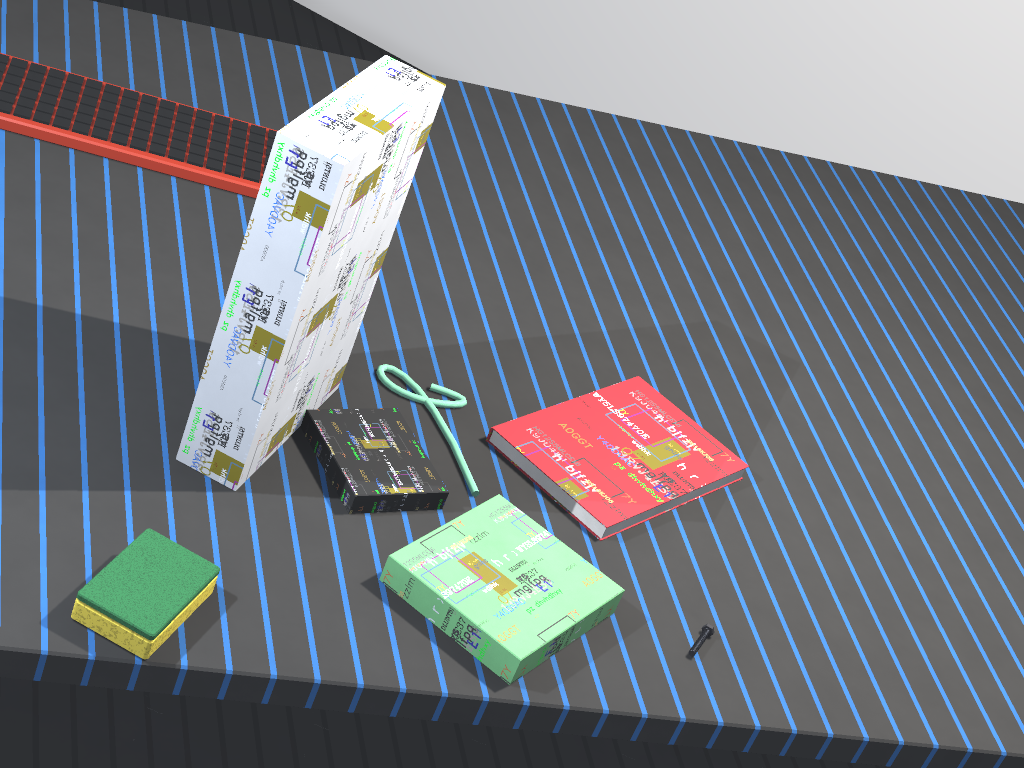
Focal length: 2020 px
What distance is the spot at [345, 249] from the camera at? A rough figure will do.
Approx. 1.6 m.

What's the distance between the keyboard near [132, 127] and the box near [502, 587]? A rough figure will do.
Approx. 0.7 m.

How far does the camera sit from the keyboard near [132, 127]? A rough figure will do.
Approx. 2.0 m.

